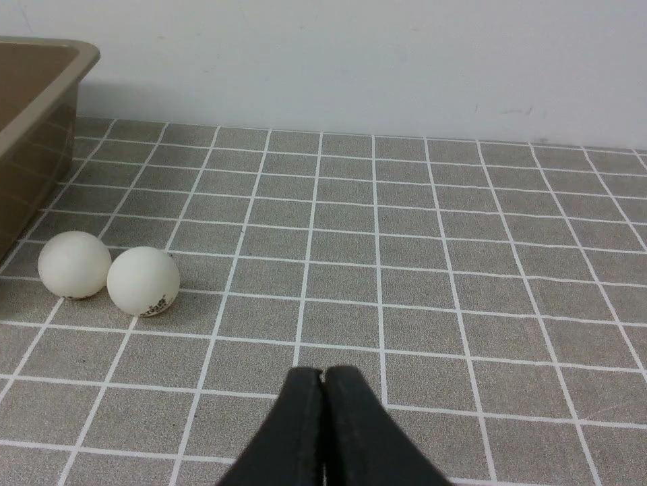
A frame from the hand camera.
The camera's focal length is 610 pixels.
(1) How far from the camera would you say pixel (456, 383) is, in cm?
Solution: 33.5
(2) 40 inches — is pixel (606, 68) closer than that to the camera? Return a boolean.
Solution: True
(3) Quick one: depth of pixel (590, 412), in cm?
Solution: 32.4
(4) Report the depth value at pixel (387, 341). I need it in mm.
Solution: 359
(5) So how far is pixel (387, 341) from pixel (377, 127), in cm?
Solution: 28.8
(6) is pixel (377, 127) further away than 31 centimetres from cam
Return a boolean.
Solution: True
